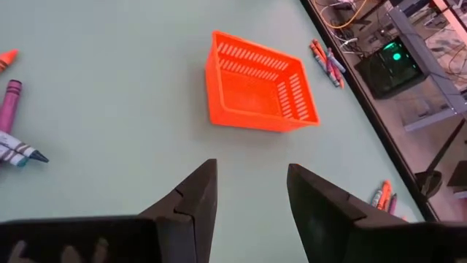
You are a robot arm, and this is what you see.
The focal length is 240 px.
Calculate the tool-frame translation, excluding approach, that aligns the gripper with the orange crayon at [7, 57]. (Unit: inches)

left: 8.4 in / up: 1.8 in

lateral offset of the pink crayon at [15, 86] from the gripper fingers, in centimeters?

left: 19.9 cm

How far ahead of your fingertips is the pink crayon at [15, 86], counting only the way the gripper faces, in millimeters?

about 107 mm

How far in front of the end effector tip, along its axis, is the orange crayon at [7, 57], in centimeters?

about 12.2 cm

